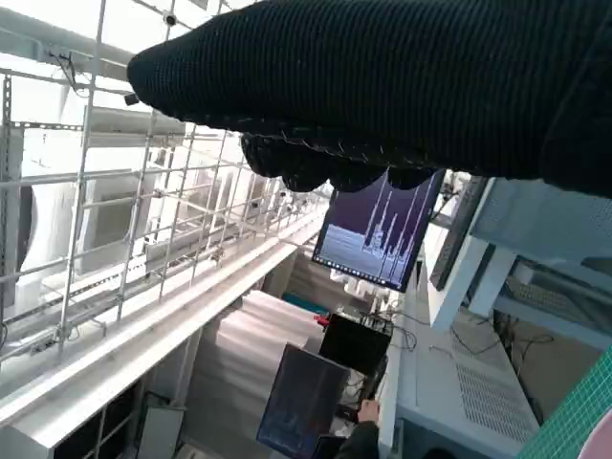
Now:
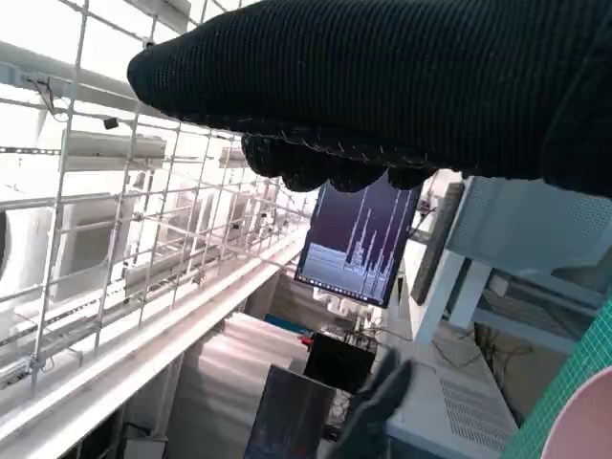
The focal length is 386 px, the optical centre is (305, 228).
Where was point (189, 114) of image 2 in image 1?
on the gripper
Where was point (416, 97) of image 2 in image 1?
on the gripper
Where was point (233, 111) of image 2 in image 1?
on the gripper
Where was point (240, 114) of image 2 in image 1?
on the gripper
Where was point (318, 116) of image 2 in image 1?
on the gripper
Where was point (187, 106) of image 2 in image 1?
on the gripper
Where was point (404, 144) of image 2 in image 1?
on the gripper
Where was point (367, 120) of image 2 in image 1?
on the gripper
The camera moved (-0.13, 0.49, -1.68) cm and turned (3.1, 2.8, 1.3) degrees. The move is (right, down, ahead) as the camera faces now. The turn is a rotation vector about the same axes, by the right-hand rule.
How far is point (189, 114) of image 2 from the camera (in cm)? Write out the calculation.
In image 1: it moves with the camera, so can't triangulate
Estimated depth ≈ 7.8 cm
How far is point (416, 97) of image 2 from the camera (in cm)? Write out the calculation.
In image 1: it moves with the camera, so can't triangulate
Estimated depth ≈ 6.1 cm
